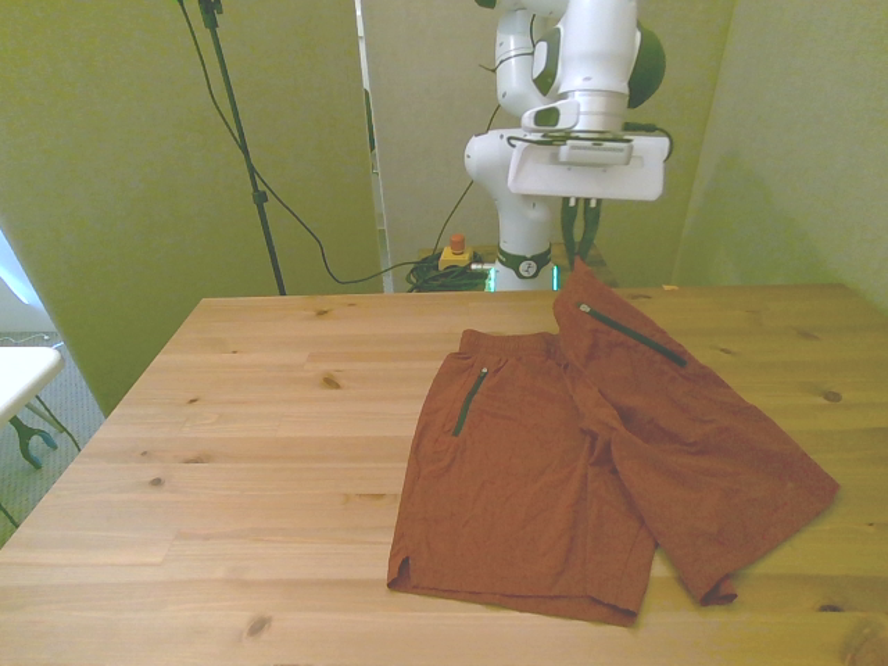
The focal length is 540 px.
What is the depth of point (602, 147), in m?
0.68
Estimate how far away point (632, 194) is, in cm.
69.5
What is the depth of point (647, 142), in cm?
68.9
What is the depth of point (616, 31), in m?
0.63
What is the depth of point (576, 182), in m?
0.70
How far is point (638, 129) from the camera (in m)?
0.69
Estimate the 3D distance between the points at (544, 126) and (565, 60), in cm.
7.8
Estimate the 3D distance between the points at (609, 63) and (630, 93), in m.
0.11
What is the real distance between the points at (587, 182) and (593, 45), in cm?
15.7
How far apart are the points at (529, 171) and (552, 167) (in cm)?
3.0
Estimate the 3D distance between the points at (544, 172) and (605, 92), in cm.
11.6
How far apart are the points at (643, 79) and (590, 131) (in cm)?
14.4
